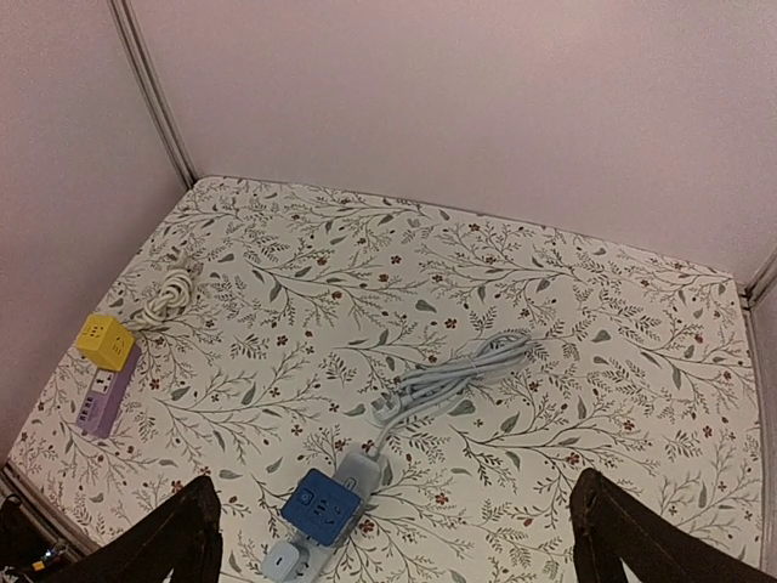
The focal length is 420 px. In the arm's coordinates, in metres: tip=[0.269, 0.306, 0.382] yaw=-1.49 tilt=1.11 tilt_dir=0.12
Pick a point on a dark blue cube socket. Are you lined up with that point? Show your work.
Dark blue cube socket: at (322, 507)
Where the gripper would land if lowered vertically: (424, 555)
Offset right in the picture ≈ -0.091 m
Offset up in the picture ≈ 0.044 m
Picture right, in the arm's axes = (cos(yaw), sin(yaw)) = (cos(-1.49), sin(-1.49)) = (0.081, -0.997)
Picture up, in the arm's axes = (-sin(yaw), cos(yaw)) = (0.997, 0.081)
Move = offset right * picture right + offset up * picture up = -0.091 * (0.081, -0.997) + 0.044 * (0.997, 0.081) = (0.036, 0.094) m
New position = tip + move = (0.269, 0.306) + (0.036, 0.094) = (0.305, 0.400) m
Distance to move = sqrt(0.036^2 + 0.094^2) = 0.101 m
Lined up (within 0.02 m)? 0.101 >= 0.02, so no
